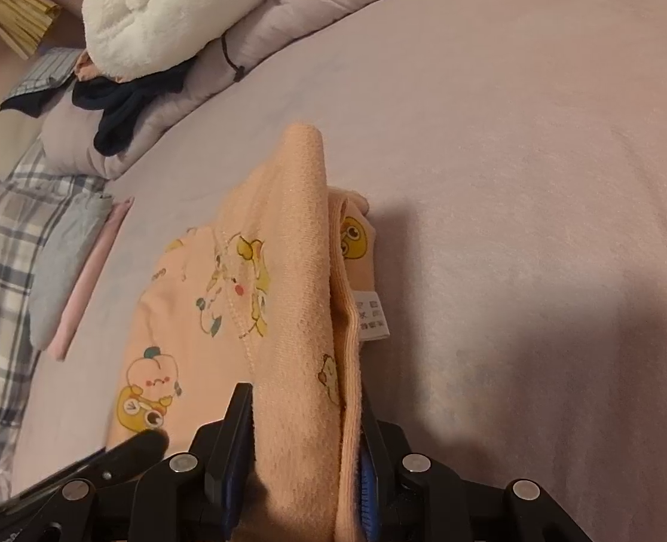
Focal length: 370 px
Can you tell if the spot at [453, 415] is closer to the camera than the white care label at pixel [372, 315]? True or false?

true

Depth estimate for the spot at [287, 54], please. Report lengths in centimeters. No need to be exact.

34cm

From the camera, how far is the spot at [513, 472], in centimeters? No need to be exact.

8cm

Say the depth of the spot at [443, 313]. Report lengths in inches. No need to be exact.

5in

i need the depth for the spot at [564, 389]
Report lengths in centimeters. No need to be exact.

8cm

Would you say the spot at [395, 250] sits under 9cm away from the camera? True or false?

false

